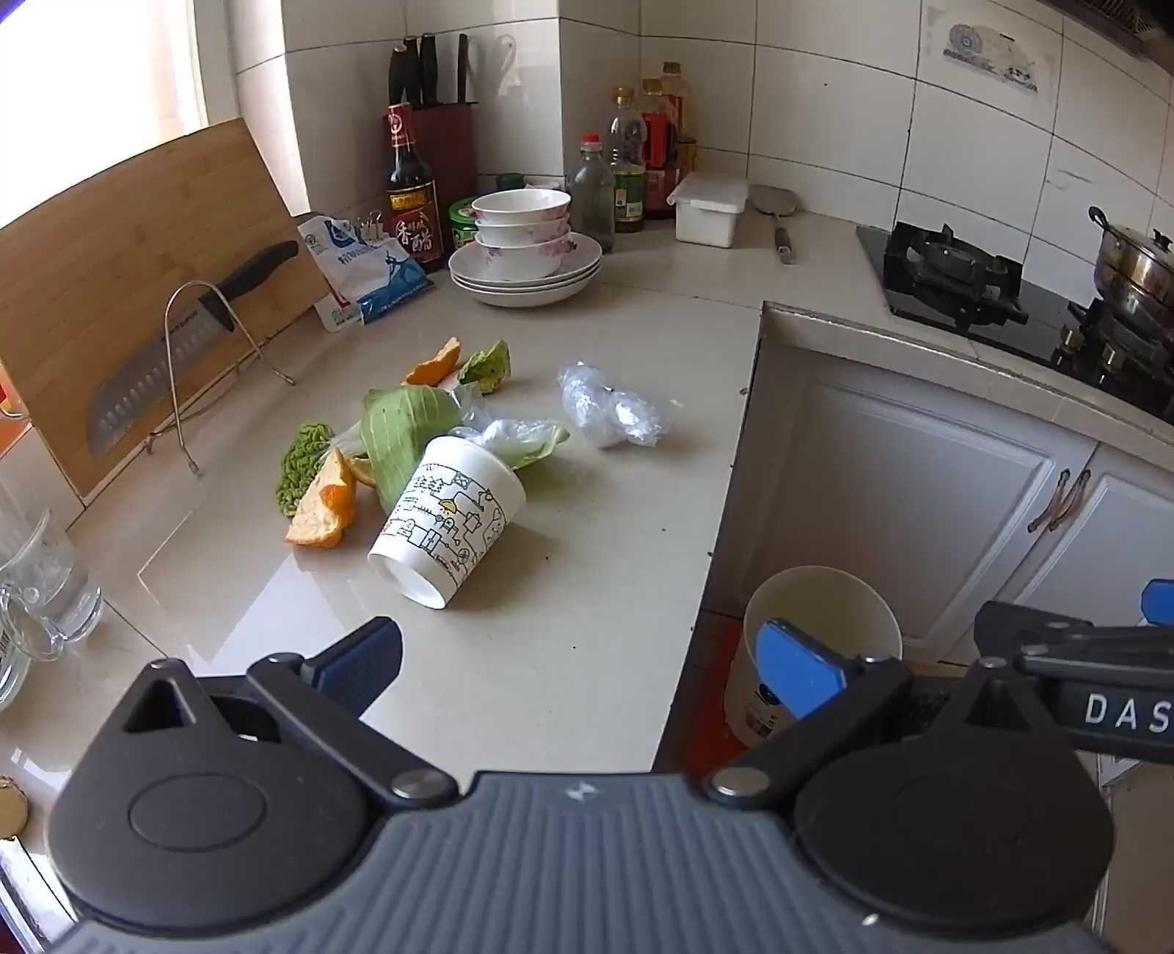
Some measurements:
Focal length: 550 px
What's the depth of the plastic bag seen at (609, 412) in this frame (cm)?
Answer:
39.4 cm
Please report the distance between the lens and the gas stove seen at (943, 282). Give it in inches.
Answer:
26.8 in
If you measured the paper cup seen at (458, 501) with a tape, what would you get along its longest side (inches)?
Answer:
3.7 in
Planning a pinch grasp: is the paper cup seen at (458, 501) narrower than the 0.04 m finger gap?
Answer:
No
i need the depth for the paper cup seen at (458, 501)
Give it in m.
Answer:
0.299 m
